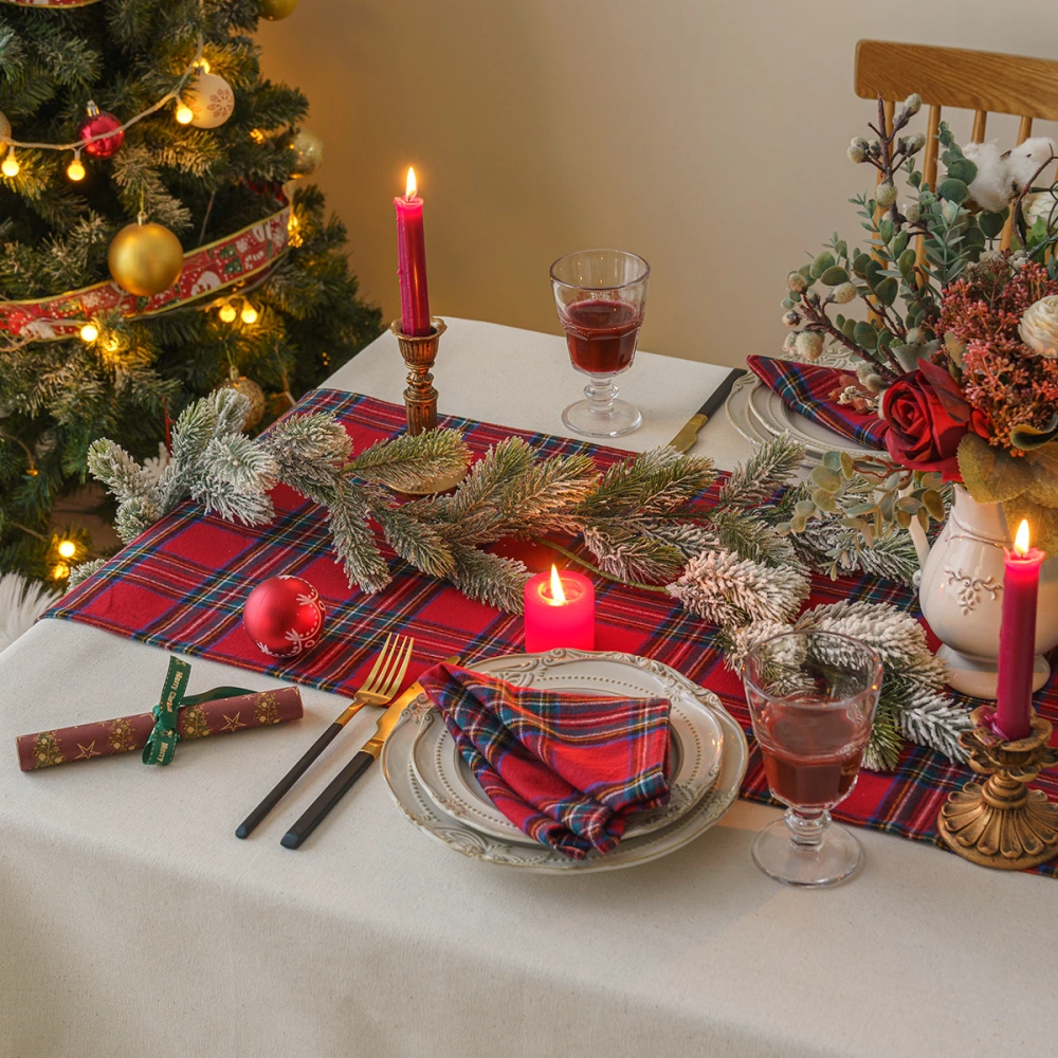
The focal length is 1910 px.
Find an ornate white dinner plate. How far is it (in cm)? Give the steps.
Pixel: (543, 854)
Opposite edges: (394, 800), (743, 774)
Apparent span = √((743 − 394)² + (800 − 774)²) = 350 px
Physical span ≈ 24.9 cm
Depth = focal length × physical span / apparent span = 1910 × 24.9 / 350 = 135.9 cm
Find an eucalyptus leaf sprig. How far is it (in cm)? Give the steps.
Pixel: (892, 258)
Opposite edges: (847, 351), (949, 129)
Apparent span = √((949 − 847)² + (351 − 129)²) = 244 px
Physical span ≈ 18.1 cm
Depth = focal length × physical span / apparent span = 1910 × 18.1 / 244 = 141.7 cm
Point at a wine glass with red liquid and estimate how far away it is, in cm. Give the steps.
Pixel: (810, 746)
Opposite edges: (806, 883), (815, 632)
Apparent span = √((815 − 806)² + (883 − 632)²) = 251 px
Physical span ≈ 17.6 cm
Depth = focal length × physical span / apparent span = 1910 × 17.6 / 251 = 133.9 cm
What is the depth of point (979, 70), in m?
2.223
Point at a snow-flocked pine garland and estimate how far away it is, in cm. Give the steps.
Pixel: (546, 504)
Opposite edges: (102, 440), (920, 631)
Apparent span = √((920 − 102)² + (631 − 440)²) = 840 px
Physical span ≈ 74.8 cm
Depth = focal length × physical span / apparent span = 1910 × 74.8 / 840 = 170.1 cm
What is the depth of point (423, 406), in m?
1.753
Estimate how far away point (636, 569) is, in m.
1.669
